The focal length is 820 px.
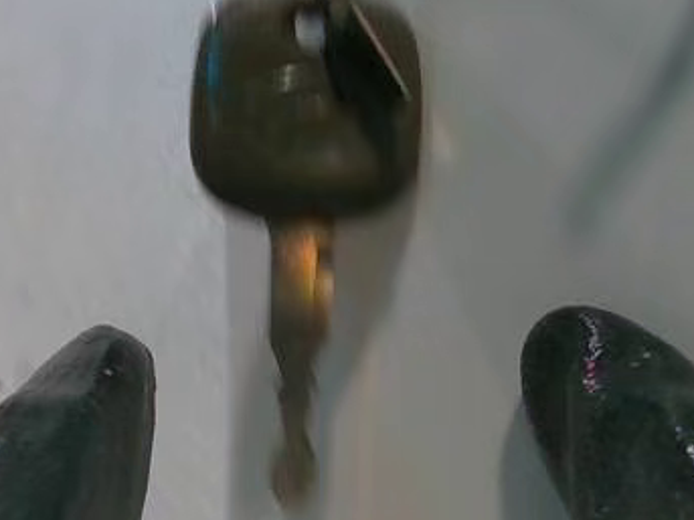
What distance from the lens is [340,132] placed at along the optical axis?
0.113 meters

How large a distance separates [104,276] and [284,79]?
11.9 centimetres

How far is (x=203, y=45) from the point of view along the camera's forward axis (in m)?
0.120

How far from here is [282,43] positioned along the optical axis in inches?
4.51

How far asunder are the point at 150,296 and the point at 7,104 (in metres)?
0.114

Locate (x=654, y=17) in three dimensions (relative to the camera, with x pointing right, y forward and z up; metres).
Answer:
(0.031, 0.087, 0.024)

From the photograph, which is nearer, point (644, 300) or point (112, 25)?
point (644, 300)

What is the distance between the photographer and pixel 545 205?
0.322ft

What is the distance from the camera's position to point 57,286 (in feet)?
0.811

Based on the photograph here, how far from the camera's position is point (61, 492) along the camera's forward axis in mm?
63

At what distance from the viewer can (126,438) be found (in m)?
0.083

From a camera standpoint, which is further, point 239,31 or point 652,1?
point 239,31

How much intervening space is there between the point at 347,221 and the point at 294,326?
0.017m

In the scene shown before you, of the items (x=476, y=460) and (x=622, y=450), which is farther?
(x=476, y=460)

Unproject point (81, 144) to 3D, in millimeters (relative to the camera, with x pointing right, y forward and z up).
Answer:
(-71, 217, 31)

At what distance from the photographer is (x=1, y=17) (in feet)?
0.854

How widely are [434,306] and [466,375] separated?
0.034 ft

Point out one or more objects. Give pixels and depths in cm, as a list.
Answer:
- key (302, 148): 11.4 cm
